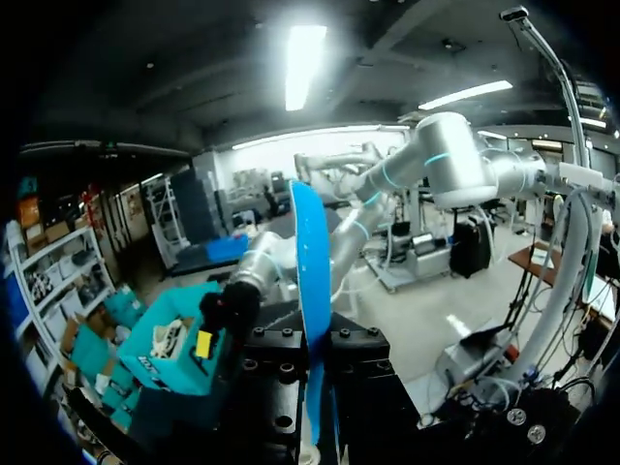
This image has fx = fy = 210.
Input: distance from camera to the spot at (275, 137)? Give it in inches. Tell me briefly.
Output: Measured from the camera, the spot at (275, 137) is 178.6 in away.
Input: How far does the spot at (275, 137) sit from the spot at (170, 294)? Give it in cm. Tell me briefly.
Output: The straight-line distance between the spot at (170, 294) and the spot at (275, 137) is 473.3 cm.
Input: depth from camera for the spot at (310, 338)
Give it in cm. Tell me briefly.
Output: In camera coordinates, the spot at (310, 338) has a depth of 8.6 cm.
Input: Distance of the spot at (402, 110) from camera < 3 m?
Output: no
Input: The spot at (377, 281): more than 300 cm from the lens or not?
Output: no
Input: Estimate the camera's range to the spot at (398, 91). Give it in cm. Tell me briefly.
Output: The distance from the camera to the spot at (398, 91) is 334.9 cm.
